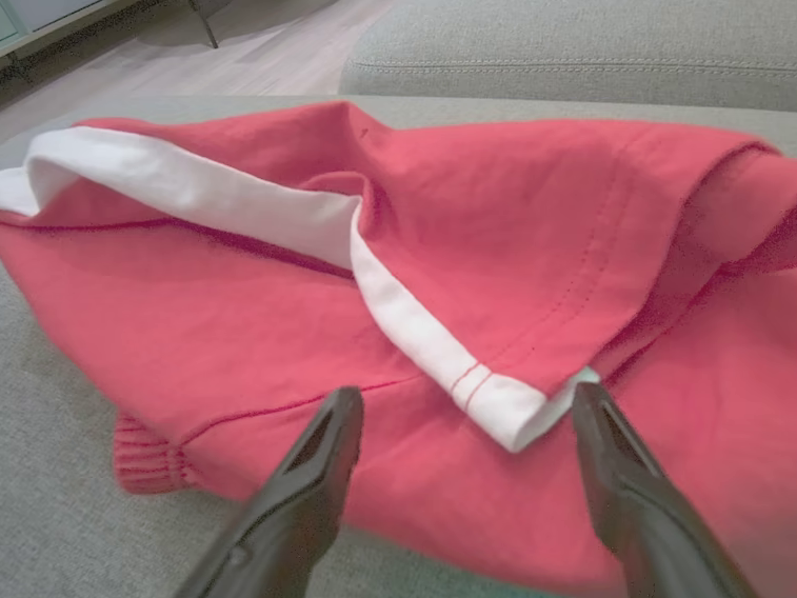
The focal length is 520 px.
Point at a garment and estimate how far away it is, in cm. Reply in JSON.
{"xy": [264, 258], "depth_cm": 16.4}
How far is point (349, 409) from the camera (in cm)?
9.7
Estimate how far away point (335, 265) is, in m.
0.16
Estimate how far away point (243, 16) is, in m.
2.07
